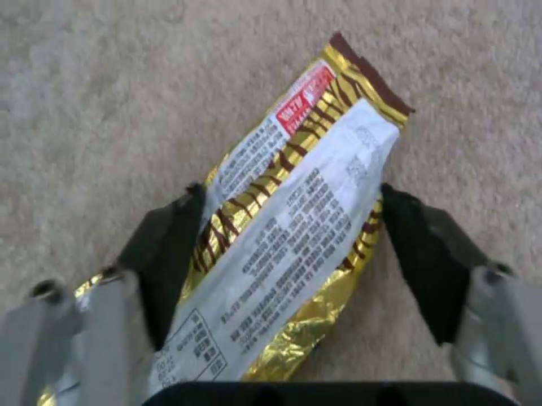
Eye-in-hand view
deeper object, the surface at (203, 20) vs the flat gold foil wrapper at (293, 226): The surface at (203, 20).
point-to-point distance the surface at (203, 20)–the surface at (235, 86): 27 mm.
the surface at (307, 31) distance to camera: 125 mm.
the surface at (62, 74) depth estimate: 127 mm.
sensor-to-surface at (443, 95) distance: 123 mm.
